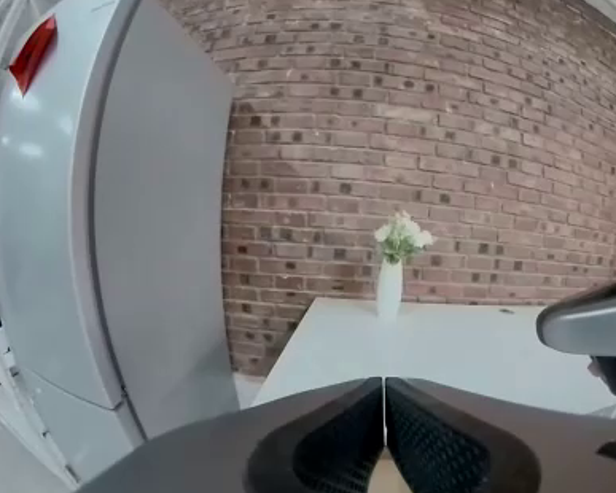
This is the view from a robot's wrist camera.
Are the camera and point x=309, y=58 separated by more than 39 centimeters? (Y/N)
Y.

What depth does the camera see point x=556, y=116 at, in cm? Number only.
60.8

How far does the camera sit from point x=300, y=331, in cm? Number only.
63.5

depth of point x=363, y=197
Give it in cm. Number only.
83.0

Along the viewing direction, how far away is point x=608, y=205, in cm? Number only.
56.8

